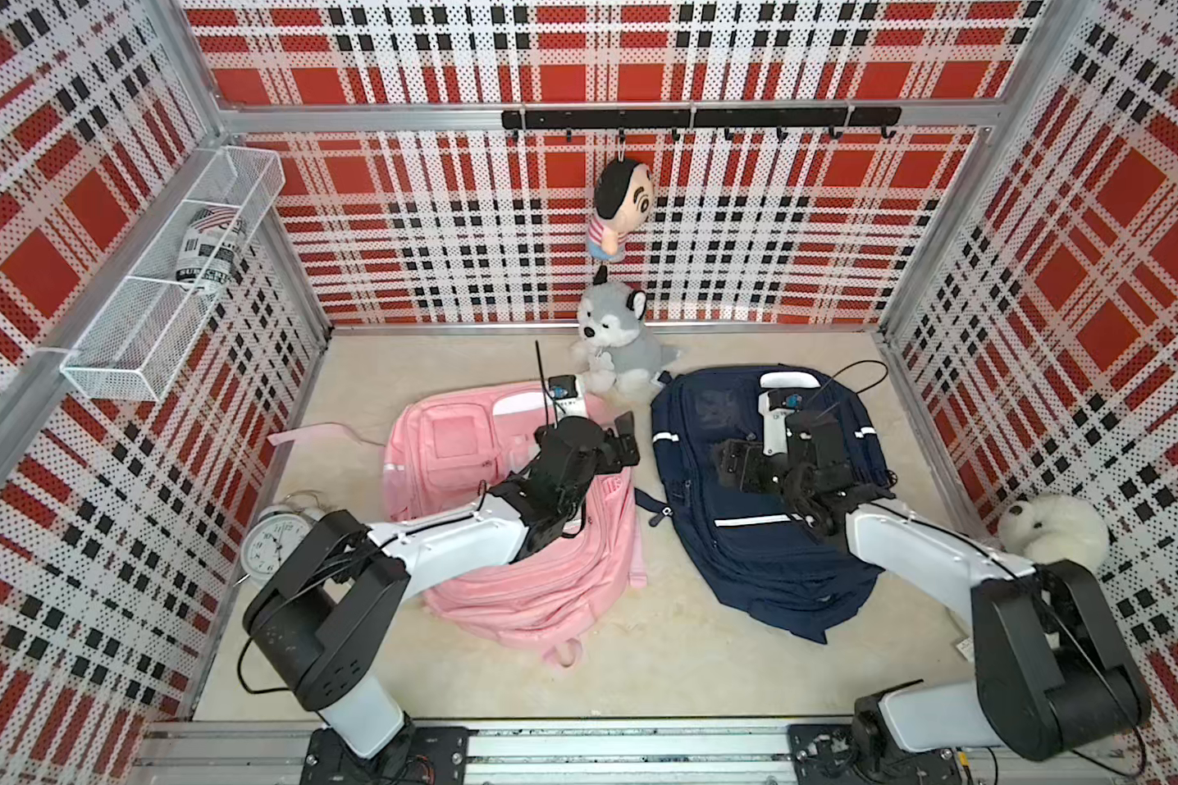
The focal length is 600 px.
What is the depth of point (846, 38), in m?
0.851
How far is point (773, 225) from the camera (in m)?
1.112
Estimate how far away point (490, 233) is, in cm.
112.3
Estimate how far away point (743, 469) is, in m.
0.817
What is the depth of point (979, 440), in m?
1.019
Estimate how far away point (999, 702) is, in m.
0.460
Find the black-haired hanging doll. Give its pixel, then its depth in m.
(625, 186), 0.920 m
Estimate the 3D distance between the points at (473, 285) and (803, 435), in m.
0.753
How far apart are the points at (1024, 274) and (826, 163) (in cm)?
34.5
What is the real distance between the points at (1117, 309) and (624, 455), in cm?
64.4
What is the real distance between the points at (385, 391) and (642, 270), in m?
0.551
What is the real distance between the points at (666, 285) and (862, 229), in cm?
37.6
